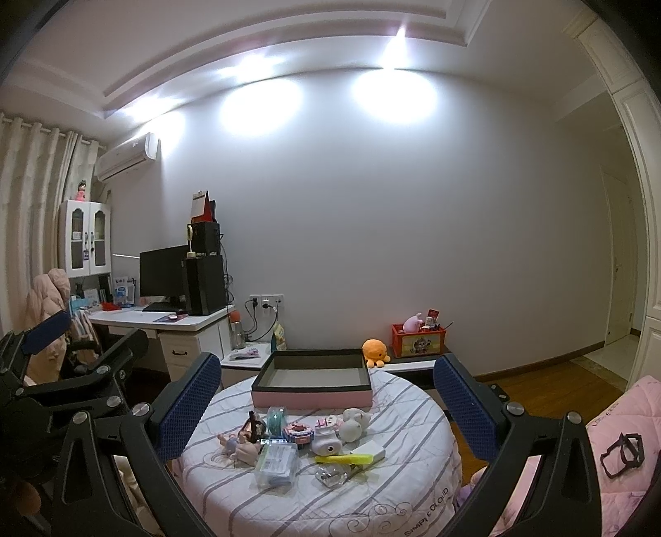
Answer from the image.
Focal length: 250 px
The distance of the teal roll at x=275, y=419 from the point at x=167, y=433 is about 1.4 ft.
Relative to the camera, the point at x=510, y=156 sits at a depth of 4.7 ft.
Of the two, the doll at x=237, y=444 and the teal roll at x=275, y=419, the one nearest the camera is the doll.
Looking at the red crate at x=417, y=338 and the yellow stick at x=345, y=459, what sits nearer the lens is the yellow stick.
